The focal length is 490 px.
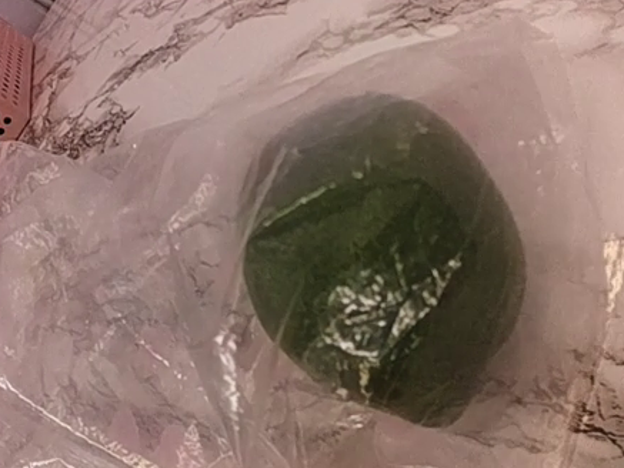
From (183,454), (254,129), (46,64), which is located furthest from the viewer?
(46,64)

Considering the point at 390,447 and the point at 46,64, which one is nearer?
the point at 390,447

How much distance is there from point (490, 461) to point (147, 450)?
144mm

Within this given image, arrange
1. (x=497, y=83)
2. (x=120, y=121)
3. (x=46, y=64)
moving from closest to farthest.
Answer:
(x=497, y=83), (x=120, y=121), (x=46, y=64)

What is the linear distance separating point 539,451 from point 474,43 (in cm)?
13.8

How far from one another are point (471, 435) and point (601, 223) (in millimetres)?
68

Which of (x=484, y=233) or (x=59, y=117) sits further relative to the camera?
(x=59, y=117)

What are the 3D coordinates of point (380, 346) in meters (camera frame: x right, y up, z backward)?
(0.016, -0.026, -0.111)

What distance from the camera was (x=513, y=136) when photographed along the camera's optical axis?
146mm

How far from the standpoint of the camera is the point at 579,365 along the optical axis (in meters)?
0.111

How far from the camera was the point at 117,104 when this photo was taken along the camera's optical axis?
32.4 centimetres

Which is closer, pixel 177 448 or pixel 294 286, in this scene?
pixel 294 286

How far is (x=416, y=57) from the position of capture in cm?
18.1

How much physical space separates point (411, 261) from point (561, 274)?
0.153 ft

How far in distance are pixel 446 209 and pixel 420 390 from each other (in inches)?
1.75

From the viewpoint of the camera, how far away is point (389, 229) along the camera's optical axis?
0.377 ft

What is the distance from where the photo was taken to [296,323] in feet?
0.397

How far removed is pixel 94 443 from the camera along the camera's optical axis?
0.204 m

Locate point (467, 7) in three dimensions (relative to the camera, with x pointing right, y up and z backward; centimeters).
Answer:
(6.2, 9.0, -17.6)

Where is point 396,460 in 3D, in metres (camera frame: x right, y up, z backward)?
(0.025, -0.063, -0.128)

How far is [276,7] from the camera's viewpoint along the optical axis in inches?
9.91

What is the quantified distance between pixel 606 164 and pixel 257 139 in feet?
0.493

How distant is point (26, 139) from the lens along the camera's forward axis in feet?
1.455
